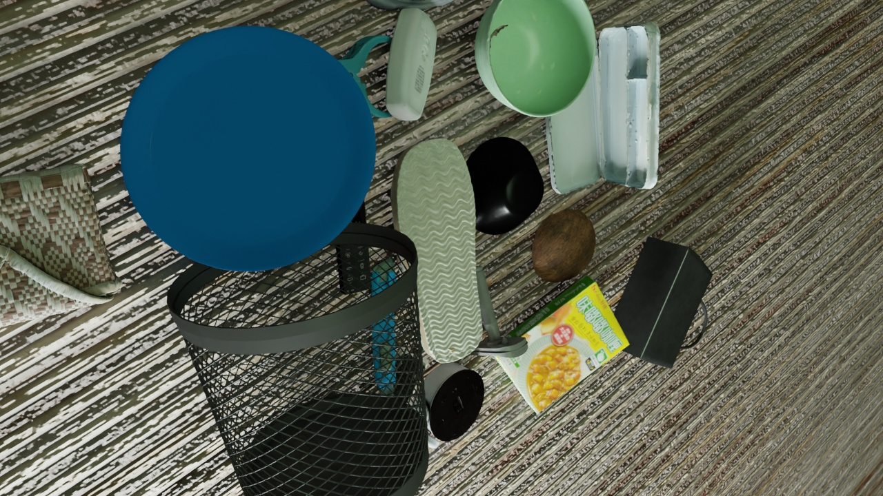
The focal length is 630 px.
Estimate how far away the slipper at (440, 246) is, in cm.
74.1
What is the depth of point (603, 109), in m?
0.745
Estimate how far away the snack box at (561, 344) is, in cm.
87.2
